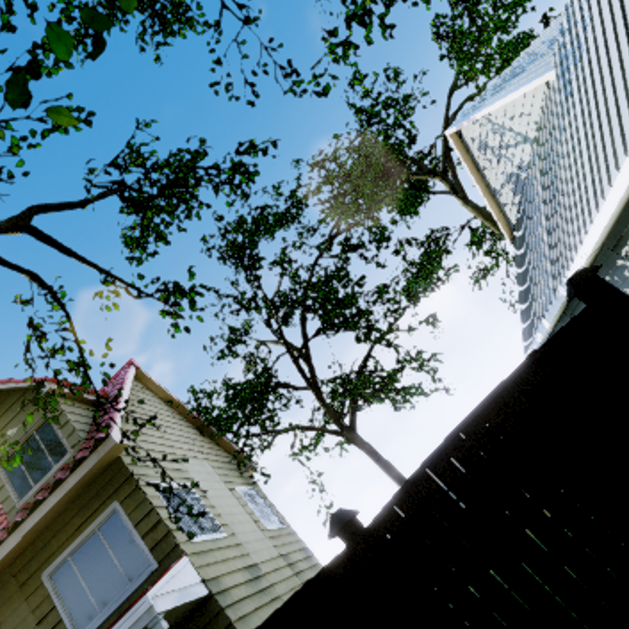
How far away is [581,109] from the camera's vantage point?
1181 cm

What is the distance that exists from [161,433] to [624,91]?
37.6ft

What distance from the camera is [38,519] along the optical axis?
1021cm

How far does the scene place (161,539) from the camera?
402 inches

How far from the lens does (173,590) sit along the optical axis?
8816 millimetres

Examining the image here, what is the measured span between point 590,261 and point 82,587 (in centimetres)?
1242

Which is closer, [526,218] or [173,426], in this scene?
[173,426]

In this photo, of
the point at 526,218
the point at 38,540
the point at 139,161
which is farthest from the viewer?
the point at 526,218

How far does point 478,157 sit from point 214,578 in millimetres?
16167

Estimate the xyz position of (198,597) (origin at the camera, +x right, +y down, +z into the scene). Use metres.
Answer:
(-1.93, 4.48, 9.36)

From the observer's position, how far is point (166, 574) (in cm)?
891

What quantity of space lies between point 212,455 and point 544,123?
1261 centimetres

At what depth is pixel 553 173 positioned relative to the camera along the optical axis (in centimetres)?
1520

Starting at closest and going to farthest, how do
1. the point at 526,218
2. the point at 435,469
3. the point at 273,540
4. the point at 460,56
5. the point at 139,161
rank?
the point at 435,469 → the point at 139,161 → the point at 273,540 → the point at 526,218 → the point at 460,56

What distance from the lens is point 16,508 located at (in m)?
10.9

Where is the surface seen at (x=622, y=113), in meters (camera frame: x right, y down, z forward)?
(4.60, -3.15, 9.48)

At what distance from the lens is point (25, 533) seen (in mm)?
10173

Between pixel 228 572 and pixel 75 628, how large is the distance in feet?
9.43

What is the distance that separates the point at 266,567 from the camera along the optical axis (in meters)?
13.1

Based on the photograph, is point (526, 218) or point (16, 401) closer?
point (16, 401)

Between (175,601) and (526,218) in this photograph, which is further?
(526,218)

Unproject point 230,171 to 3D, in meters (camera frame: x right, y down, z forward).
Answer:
(-1.80, -2.99, 11.53)

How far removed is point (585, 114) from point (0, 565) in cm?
1402
